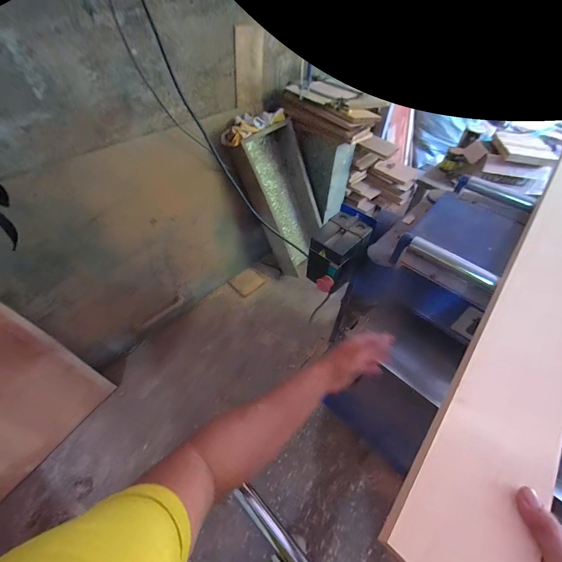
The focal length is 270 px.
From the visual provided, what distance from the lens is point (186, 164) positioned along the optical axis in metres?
1.314

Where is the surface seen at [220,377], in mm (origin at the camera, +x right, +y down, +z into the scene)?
(-319, 502, 1414)

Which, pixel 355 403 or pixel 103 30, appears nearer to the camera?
pixel 103 30

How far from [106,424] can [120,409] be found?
86 mm

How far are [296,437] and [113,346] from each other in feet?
3.363

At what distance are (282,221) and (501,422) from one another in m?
1.491

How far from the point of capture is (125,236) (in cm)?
139.6

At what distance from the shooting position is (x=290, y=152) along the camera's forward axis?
58.80 inches

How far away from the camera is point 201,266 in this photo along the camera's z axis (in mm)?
1582

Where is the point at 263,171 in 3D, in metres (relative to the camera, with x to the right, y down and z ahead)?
(-0.099, -0.602, 1.492)

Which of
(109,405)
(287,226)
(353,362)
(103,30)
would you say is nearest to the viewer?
(353,362)

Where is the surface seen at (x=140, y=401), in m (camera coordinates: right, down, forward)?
(-0.713, 0.610, 1.373)

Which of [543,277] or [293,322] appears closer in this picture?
[543,277]

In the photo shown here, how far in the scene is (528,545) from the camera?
0.252 meters

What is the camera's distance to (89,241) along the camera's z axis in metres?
1.263

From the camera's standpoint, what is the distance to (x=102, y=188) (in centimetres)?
118.3

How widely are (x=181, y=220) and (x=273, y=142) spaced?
63.8cm

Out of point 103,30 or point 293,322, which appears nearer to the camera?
point 103,30

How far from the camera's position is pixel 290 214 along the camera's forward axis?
168.2 cm

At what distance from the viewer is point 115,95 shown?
0.943m

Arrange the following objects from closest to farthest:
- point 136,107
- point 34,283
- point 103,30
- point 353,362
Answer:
point 353,362 → point 103,30 → point 136,107 → point 34,283

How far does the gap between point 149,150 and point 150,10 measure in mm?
446

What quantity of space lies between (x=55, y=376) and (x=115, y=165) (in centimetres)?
95.9
